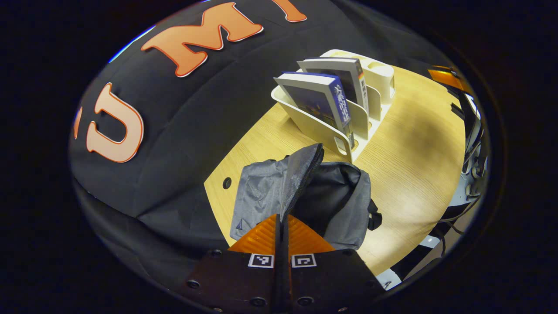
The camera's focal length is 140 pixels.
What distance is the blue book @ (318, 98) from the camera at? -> The camera is 23.0 centimetres from the blue book @ (318, 98).
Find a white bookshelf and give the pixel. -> (314, 122)
